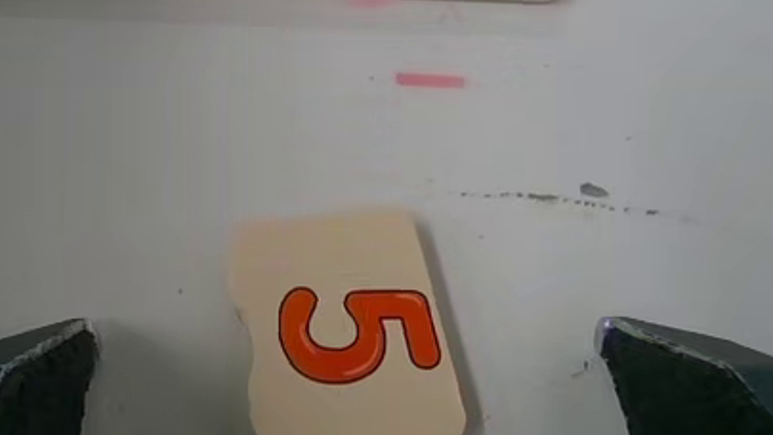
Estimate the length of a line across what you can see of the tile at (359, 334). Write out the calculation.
True size ~ 2.7 cm
Edges: (253, 354), (441, 320)
Size in the image = sqrt((441 - 253)**2 + (354 - 320)**2) = 191 px
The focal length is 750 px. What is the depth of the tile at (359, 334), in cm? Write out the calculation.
Distance = focal length * true size / size in the image = 750 * 2.7 / 191 = 10.6 cm
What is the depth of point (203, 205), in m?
0.11
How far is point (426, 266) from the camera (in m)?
0.11
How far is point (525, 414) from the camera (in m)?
0.10
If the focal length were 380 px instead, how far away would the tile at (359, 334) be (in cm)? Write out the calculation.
Distance = focal length * true size / size in the image = 380 * 2.7 / 191 = 5.4 cm
